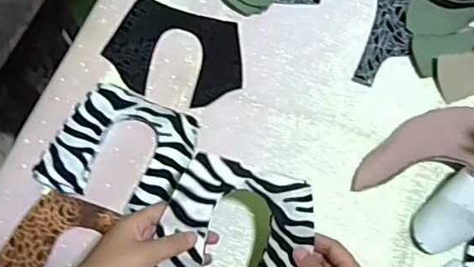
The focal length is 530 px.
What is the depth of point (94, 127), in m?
0.573
